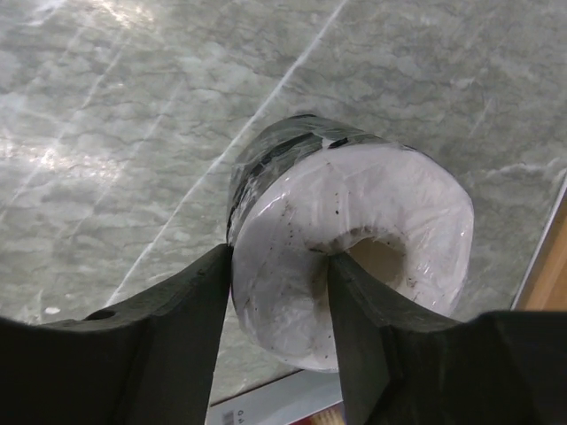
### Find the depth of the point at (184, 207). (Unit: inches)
8.6

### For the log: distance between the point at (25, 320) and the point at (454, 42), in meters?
0.327

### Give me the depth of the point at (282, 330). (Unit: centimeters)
13.8

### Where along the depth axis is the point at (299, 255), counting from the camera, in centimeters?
12.9

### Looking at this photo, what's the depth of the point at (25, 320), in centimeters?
22.4

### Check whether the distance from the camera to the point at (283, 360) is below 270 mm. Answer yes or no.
Yes

